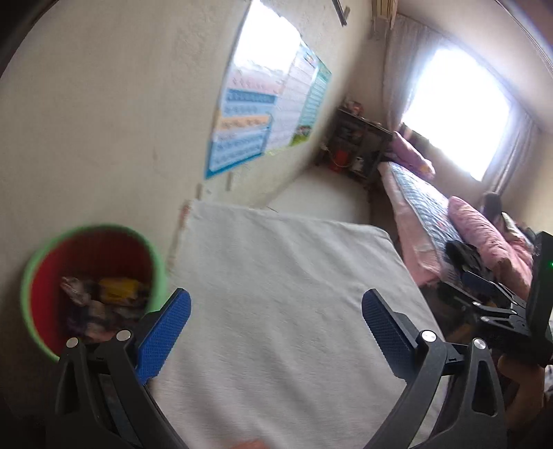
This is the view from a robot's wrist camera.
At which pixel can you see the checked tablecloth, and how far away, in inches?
checked tablecloth not visible
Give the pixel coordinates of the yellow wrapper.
[119, 289]
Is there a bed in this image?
yes
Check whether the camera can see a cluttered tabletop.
no
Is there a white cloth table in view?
yes
